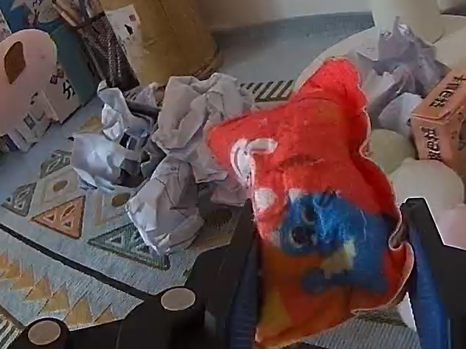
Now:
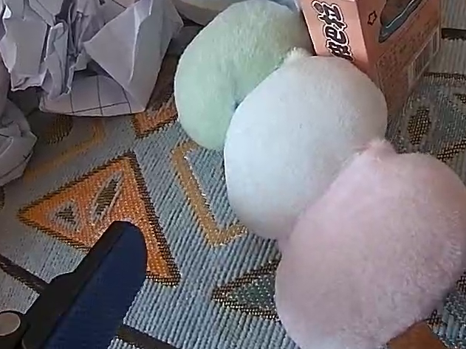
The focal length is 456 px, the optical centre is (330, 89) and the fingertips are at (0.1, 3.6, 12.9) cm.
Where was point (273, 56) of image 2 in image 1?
[393, 162]
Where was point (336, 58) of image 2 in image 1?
[432, 161]
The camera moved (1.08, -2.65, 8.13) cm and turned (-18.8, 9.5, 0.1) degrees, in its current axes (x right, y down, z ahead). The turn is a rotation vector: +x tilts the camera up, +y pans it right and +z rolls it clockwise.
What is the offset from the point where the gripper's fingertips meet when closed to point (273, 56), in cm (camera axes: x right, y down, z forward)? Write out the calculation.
Same point in image 1: (393, 162)
Lens distortion: small
With the camera's turn undone = (393, 162) rotated by (18.8, -9.5, -0.1) degrees = (316, 11)
Shift in y = 11 - 56 = -45 px
Pixels from centre = 11 - 89 = -78 px
Depth = (focal length * move down - pixels from centre * move ahead) / shift = (456 * (-2.65) - (-78) * 8.13) / (-45) = (-1208.4 - (-634.14)) / (-45) = -574.26 / (-45) = 12.8 cm
Right of the camera = (x - centre x) * depth / focal length = (273 - 330) * 12.8 / 456 = -1.6 cm
Down from the camera = (y - centre y) * depth / focal length = (56 - 89) * 12.8 / 456 = -0.9 cm
Offset = (right, down, depth) - fingertips = (-1.6, -0.9, 12.8) - (0.1, 3.6, 12.9) = (-1.7, -4.5, -0.1) cm
Between the fingers? no
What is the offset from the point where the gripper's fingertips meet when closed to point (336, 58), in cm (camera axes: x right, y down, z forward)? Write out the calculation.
Same point in image 1: (432, 161)
Lens distortion: small
With the camera's turn undone = (432, 161) rotated by (18.8, -9.5, -0.1) degrees = (354, 10)
Shift in y = 10 - 58 = -48 px
Pixels from centre = 10 - 89 = -79 px
Depth = (focal length * move down - pixels from centre * move ahead) / shift = (456 * (-2.65) - (-79) * 8.13) / (-48) = (-1208.4 - (-642.27)) / (-48) = -566.13 / (-48) = 11.8 cm
Right of the camera = (x - centre x) * depth / focal length = (336 - 330) * 11.8 / 456 = 0.2 cm
Down from the camera = (y - centre y) * depth / focal length = (58 - 89) * 11.8 / 456 = -0.8 cm
Offset = (right, down, depth) - fingertips = (0.2, -0.8, 11.8) - (0.1, 3.6, 12.9) = (0.1, -4.4, -1.1) cm
Between the fingers? no
